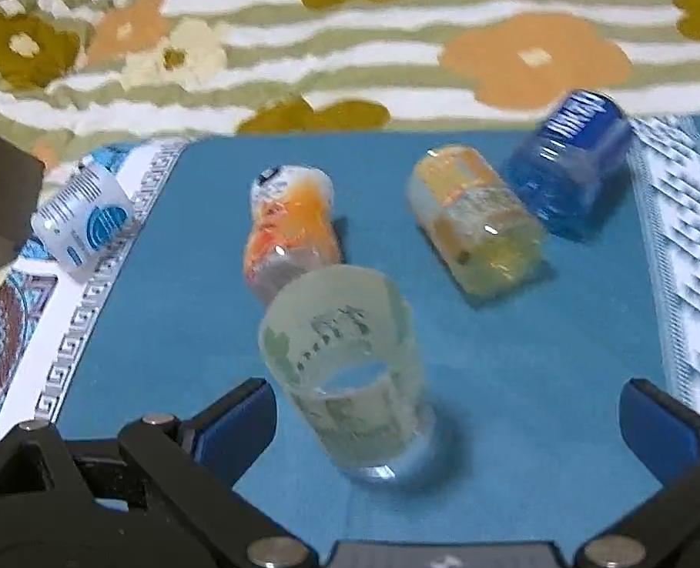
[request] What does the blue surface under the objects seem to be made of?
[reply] Fabric or cloth
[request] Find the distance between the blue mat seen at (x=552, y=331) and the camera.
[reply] Approximately 0.317 metres.
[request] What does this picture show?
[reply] A gripper is positioned around a see-through cup on a blue cloth, with several small colourful containers nearby.
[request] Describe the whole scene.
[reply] A black gripper with blue pads reaches over a blue surface with patterned white borders. A clear cup with printed markings stands between its jaws, and several small bottle-like containers in orange, yellow, blue and white lie or stand around it. Behind them is a striped fabric with large orange, olive and cream flowers.
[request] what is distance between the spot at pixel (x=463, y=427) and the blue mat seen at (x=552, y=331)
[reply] Approximately 0.078 metres.
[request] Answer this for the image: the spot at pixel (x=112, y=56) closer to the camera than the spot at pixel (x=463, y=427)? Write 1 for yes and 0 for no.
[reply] 0
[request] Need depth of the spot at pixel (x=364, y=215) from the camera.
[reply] Approximately 0.407 metres.
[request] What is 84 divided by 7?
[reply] 12
